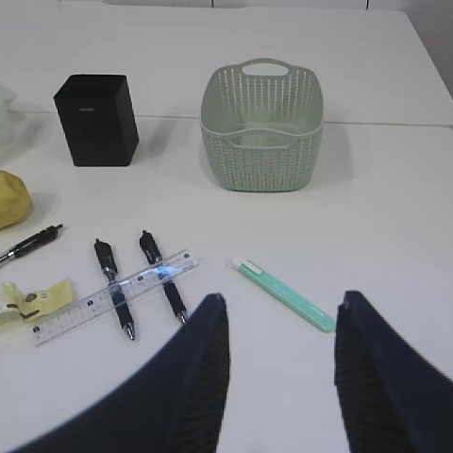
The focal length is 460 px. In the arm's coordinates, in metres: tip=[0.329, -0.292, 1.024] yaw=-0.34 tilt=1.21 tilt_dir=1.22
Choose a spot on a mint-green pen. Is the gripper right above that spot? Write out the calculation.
Mint-green pen: pixel (250, 269)
Spot straight below the gripper: below the picture
Gap right in the picture ≈ -0.019 m
Gap up in the picture ≈ 0.225 m
Picture right, in the arm's axes = (cos(yaw), sin(yaw)) = (cos(-0.34), sin(-0.34)) = (0.943, -0.333)
Picture up, in the arm's axes = (-sin(yaw), cos(yaw)) = (0.333, 0.943)
Move = gap right · picture right + gap up · picture up = -0.019 · (0.943, -0.333) + 0.225 · (0.333, 0.943) = (0.057, 0.219) m
Goal = tip + move = (0.329, -0.292) + (0.057, 0.219) = (0.386, -0.073) m
Distance to move = √(0.057² + 0.219²) = 0.226 m
Lined up (within 0.02 m)? 0.226 ≥ 0.02, so no
